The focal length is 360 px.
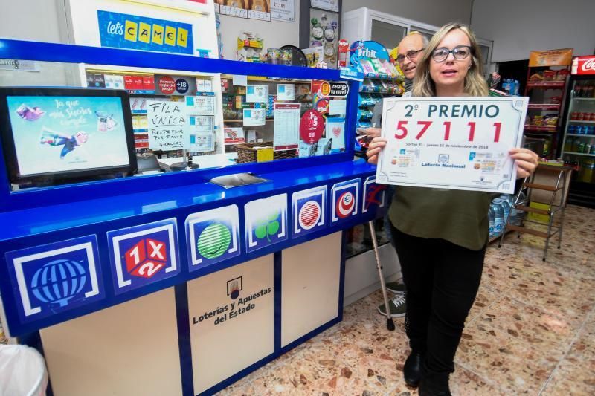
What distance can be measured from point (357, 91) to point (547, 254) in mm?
3079

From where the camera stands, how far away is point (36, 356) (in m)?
1.25

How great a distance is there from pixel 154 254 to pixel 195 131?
69cm

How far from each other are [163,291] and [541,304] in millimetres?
2911

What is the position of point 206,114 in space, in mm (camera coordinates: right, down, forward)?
(-462, -422, 1832)

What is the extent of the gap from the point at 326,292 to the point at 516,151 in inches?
58.4

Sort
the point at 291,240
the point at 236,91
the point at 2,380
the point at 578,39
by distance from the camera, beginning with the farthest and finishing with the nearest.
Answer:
the point at 578,39, the point at 236,91, the point at 291,240, the point at 2,380

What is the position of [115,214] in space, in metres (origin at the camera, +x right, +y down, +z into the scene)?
(-0.63, 0.06, 1.26)

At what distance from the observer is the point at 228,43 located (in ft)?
14.8

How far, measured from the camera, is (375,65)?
4.97 m

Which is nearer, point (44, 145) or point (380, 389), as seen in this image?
point (44, 145)

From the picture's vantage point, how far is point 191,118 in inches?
67.4

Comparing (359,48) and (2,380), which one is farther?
(359,48)

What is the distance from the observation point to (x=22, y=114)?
1.30 metres

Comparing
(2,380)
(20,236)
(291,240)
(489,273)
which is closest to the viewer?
(20,236)

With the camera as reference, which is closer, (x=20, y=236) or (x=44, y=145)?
(x=20, y=236)

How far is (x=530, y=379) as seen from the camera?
2.11m

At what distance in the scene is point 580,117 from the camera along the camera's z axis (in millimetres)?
6129

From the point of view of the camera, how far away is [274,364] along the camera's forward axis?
219 cm

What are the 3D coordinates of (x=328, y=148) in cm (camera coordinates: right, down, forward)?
(20, -33, 238)

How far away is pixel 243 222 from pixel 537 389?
75.7 inches

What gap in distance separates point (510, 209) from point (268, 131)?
10.4 ft

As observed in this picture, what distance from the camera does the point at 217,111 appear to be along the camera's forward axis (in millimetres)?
3816
